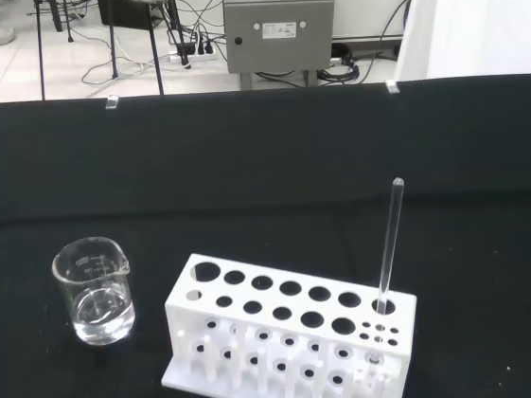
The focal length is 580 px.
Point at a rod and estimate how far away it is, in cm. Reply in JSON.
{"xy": [389, 244], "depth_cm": 46.0}
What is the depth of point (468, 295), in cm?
65.9
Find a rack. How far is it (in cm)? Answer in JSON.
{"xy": [288, 353], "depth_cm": 54.7}
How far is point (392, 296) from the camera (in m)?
0.543
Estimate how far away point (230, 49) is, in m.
2.445
